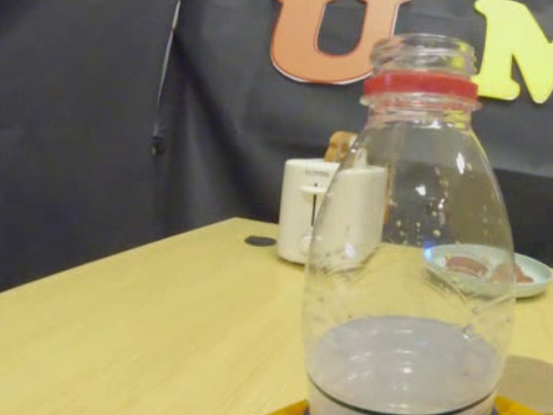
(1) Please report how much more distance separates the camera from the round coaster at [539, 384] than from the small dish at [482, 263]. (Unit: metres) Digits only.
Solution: 0.167
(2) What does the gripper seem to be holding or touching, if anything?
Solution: A clear plastic bottle
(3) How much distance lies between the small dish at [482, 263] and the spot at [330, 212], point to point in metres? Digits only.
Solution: 0.041
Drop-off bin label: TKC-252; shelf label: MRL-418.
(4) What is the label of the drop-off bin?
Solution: TKC-252
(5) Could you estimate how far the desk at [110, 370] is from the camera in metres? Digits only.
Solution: 0.296
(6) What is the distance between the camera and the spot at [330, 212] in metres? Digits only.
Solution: 0.103
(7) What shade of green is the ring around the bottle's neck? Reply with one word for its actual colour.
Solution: Red
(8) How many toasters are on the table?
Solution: There is one toaster on the table.
